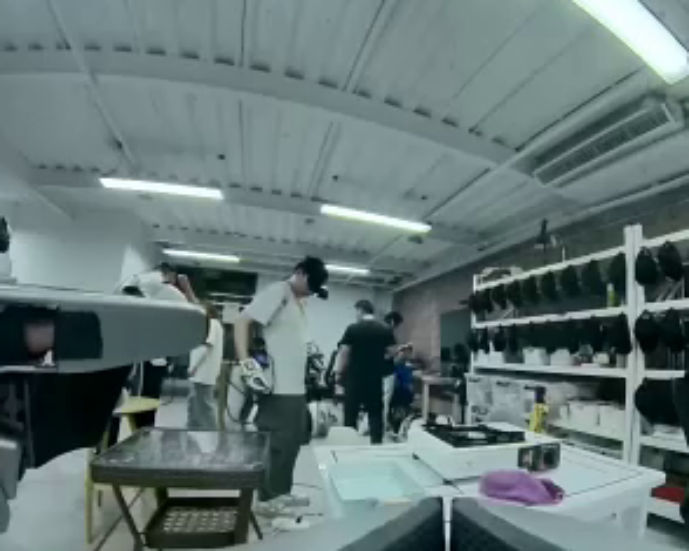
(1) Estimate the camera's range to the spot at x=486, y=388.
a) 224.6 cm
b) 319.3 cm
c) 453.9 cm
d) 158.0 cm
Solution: b
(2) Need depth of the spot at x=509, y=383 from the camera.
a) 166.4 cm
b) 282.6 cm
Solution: b
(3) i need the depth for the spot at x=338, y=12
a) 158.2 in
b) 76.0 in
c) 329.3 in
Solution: b
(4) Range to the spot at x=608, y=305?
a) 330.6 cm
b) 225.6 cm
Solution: b
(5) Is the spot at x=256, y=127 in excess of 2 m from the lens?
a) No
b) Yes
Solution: b
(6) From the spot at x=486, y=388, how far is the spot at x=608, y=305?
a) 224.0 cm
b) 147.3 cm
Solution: b
